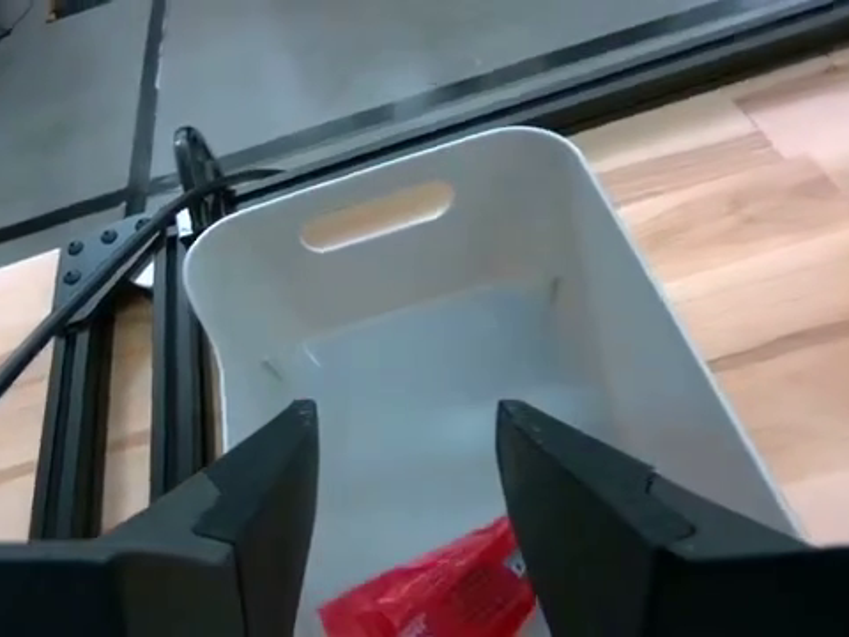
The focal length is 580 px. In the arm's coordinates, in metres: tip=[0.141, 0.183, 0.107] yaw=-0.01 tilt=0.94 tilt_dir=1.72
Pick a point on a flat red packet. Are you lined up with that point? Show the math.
Flat red packet: pixel (441, 584)
Going straight down, the gripper lands at: (454, 545)
Offset right in the image ≈ -0.005 m
Offset up in the image ≈ -0.012 m
Image right, in the arm's axes = (cos(yaw), sin(yaw)) = (cos(-0.01), sin(-0.01)) = (1.000, -0.010)
Image up, in the arm's axes = (-sin(yaw), cos(yaw)) = (0.010, 1.000)
Move = offset right × image right + offset up × image up = -0.005 × (1.000, -0.010) + (-0.012) × (0.010, 1.000) = (-0.005, -0.012) m
Target = tip + move = (0.141, 0.183) + (-0.005, -0.012) = (0.136, 0.171) m
Length of the move = √((-0.005)² + (-0.012)²) = 0.013 m
Lined up (within 0.02 m)? 0.013 < 0.02, so yes
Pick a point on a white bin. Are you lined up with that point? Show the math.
White bin: pixel (496, 303)
Going straight down, the gripper lands at: (454, 545)
Offset right in the image ≈ 0.027 m
Offset up in the image ≈ 0.099 m
Image right, in the arm's axes = (cos(yaw), sin(yaw)) = (cos(-0.01), sin(-0.01)) = (1.000, -0.010)
Image up, in the arm's axes = (-sin(yaw), cos(yaw)) = (0.010, 1.000)
Move = offset right × image right + offset up × image up = 0.027 × (1.000, -0.010) + 0.099 × (0.010, 1.000) = (0.028, 0.099) m
Target = tip + move = (0.141, 0.183) + (0.028, 0.099) = (0.169, 0.282) m
Length of the move = √(0.028² + 0.099²) = 0.103 m
Lined up (within 0.02 m)? 0.103 ≥ 0.02, so no
